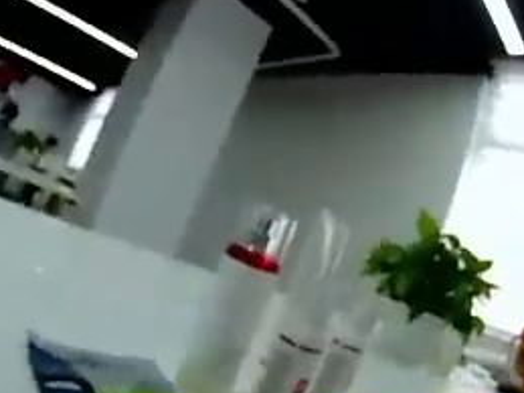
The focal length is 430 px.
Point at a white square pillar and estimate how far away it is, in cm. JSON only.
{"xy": [185, 86], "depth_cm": 300.6}
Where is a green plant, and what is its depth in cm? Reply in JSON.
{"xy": [431, 276], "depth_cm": 98.6}
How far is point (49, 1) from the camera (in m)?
4.043
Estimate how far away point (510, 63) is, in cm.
242.1
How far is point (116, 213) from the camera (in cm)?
287.1
